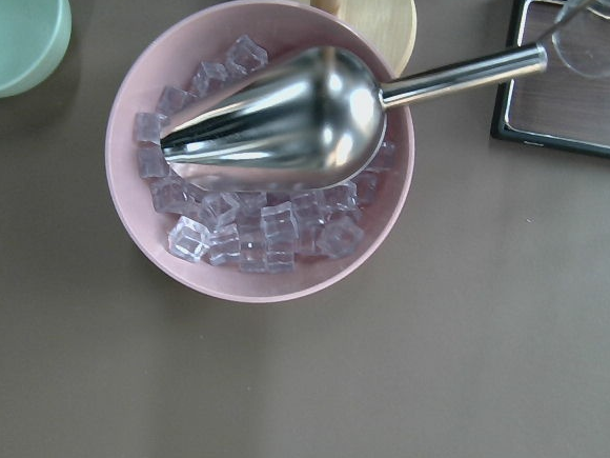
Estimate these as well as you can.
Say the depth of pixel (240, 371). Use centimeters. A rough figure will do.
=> 41cm
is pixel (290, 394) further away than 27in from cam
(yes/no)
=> no
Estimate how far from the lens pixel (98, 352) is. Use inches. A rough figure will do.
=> 16in
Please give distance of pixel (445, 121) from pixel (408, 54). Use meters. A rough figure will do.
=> 0.06m
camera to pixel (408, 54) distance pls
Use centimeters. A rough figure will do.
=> 41cm
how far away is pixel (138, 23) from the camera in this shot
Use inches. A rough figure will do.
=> 16in
